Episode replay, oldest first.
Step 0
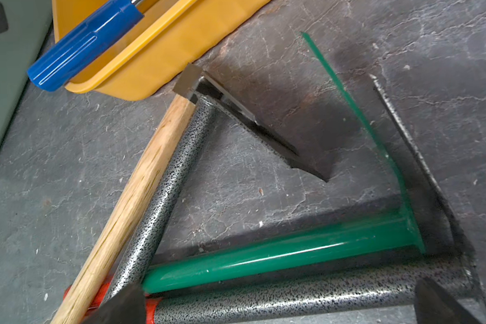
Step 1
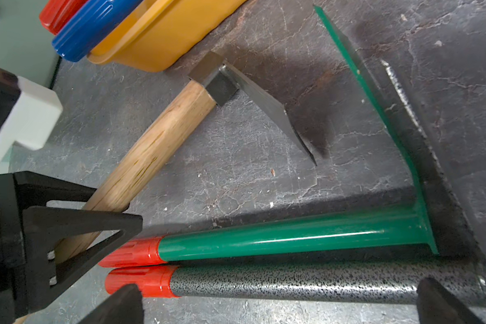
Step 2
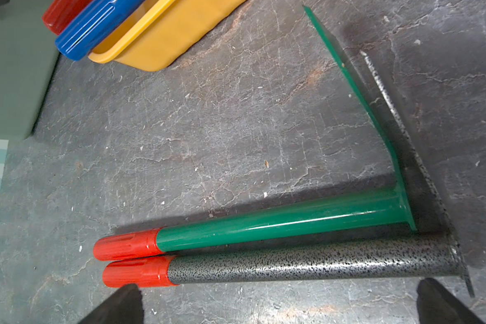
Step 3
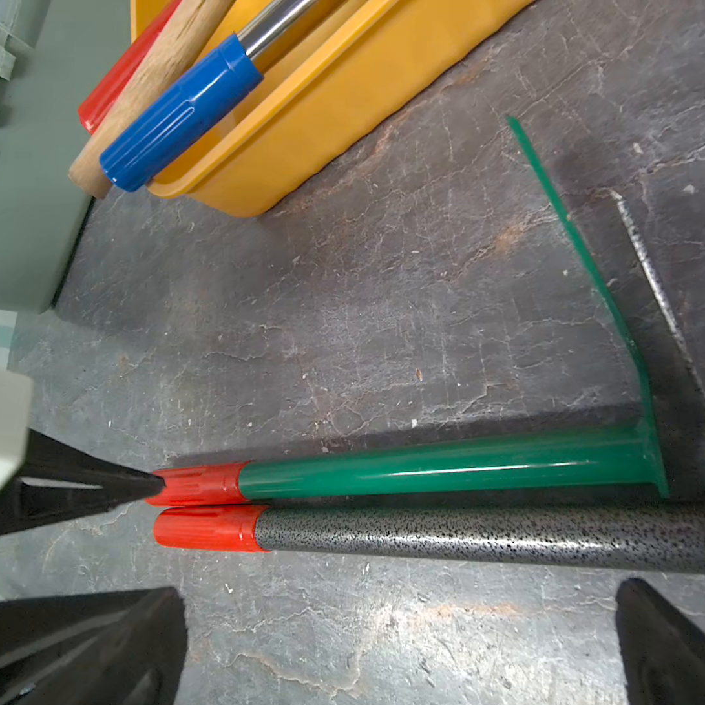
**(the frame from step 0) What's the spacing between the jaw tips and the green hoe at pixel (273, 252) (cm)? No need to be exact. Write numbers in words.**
Ten centimetres

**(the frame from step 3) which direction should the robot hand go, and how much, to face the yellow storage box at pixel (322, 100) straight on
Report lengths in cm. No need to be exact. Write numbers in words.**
Four centimetres left, eleven centimetres up

